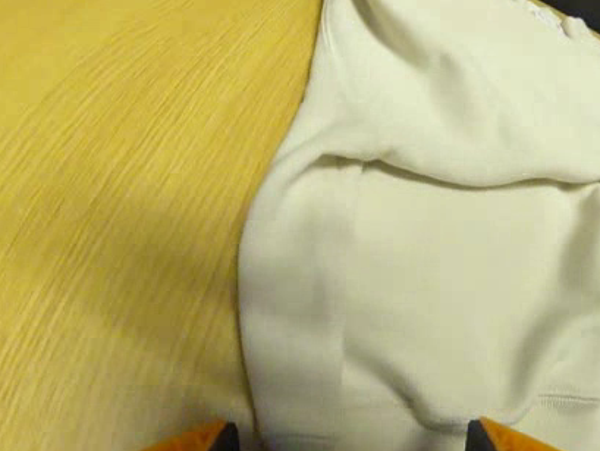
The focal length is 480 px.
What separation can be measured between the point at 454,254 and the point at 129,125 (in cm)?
27.6

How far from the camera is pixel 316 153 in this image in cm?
34.5

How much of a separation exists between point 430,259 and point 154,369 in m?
0.207

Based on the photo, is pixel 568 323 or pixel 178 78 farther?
pixel 178 78

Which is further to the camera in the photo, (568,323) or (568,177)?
(568,177)

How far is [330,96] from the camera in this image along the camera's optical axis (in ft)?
1.319

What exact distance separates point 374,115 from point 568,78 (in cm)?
30.5

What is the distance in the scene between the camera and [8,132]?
1.047ft

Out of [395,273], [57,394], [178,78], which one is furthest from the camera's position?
[178,78]

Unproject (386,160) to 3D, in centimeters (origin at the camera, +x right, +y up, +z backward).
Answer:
(6.9, 5.9, -36.9)

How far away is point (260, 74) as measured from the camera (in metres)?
0.413

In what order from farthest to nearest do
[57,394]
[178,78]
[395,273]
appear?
[178,78] > [395,273] > [57,394]

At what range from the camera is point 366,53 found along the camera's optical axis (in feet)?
1.487

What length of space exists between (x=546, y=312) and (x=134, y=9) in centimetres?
51.7

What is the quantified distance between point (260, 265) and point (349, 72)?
248 mm

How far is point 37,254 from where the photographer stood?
273 millimetres

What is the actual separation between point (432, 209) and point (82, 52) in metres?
0.358

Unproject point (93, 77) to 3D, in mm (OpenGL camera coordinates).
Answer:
(-187, 147, -369)

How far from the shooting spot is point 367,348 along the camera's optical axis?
0.906 feet

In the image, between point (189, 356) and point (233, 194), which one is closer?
point (189, 356)

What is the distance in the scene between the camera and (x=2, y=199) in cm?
28.8

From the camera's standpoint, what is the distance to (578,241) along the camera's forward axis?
367 mm

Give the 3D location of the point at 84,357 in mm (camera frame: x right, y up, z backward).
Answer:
(-130, -85, -246)
